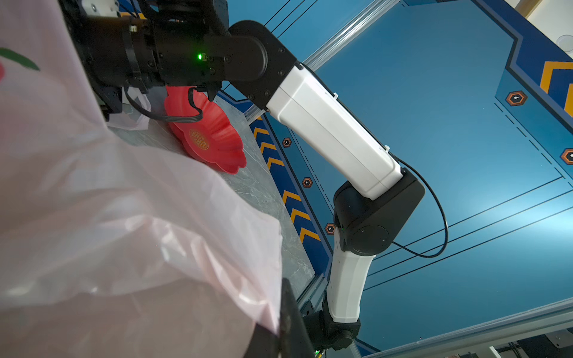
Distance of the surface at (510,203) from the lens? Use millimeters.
570 millimeters
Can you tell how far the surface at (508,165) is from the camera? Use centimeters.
58.0 centimeters
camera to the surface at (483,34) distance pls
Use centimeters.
63.7 centimeters
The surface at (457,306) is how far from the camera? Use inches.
23.6 inches
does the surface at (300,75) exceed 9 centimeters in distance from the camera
yes
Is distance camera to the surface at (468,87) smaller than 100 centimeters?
yes
